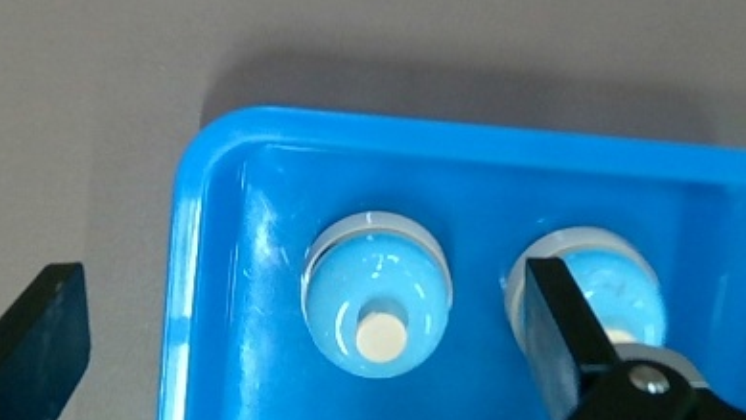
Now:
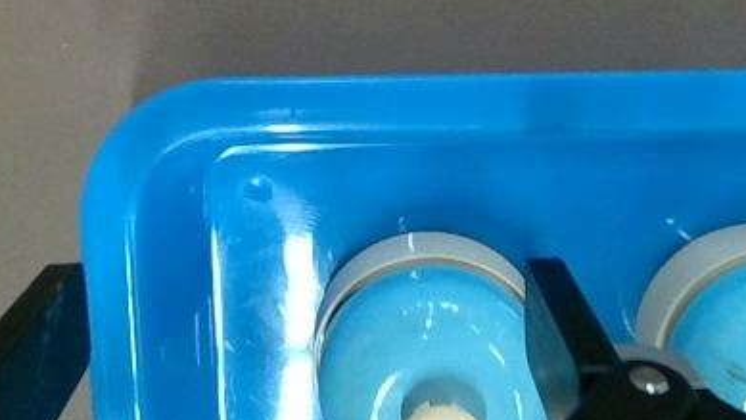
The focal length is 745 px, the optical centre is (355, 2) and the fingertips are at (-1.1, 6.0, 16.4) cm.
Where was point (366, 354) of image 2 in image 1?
[338, 283]
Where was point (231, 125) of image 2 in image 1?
[274, 135]
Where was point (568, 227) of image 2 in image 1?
[472, 216]
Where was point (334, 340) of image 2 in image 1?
[319, 273]
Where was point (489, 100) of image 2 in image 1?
[433, 137]
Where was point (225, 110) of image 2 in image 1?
[272, 126]
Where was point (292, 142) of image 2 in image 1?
[307, 148]
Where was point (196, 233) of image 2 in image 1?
[236, 200]
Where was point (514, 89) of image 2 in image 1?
[449, 132]
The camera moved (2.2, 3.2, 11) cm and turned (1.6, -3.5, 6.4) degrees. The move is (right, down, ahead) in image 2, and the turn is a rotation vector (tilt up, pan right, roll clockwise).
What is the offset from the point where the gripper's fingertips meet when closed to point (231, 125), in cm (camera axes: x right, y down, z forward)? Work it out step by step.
Match in image 1: (274, 135)
Lens distortion: small
Corrected for the turn = (274, 135) rotated by (-1.6, 3.5, -6.4) degrees = (336, 162)
Parallax in x = 336 - 231 = 105 px
Pixels from centre = 336 - 355 = -19 px
Depth = (focal length · move right - pixels from centre · move ahead) / parallax = (745 · 2.2 - (-19) · 11) / 105 = (1639 - (-209)) / 105 = 1848 / 105 = 17.6 cm
Right of the camera = (x - centre x) · depth / focal length = (231 - 355) · 17.6 / 745 = -2.9 cm
Down from the camera = (y - centre y) · depth / focal length = (125 - 2) · 17.6 / 745 = 2.9 cm
Offset = (right, down, depth) - fingertips = (-2.9, 2.9, 17.6) - (-1.1, 6.0, 16.4) = (-1.8, -3.1, 1.2) cm
Between the fingers? no
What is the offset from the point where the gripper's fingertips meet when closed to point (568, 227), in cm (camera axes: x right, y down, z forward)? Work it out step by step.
Match in image 1: (472, 216)
Lens distortion: small, but the parallax is too slight for a reliable depth
Depth by eye ≈ 20.4 cm
Right of the camera = (x - centre x) · depth / focal length = (568 - 355) · 20.4 / 745 = 5.8 cm
Down from the camera = (y - centre y) · depth / focal length = (227 - 2) · 20.4 / 745 = 6.2 cm
Offset = (right, down, depth) - fingertips = (5.8, 6.2, 20.4) - (-1.1, 6.0, 16.4) = (6.9, 0.2, 4.0) cm
Between the fingers? no
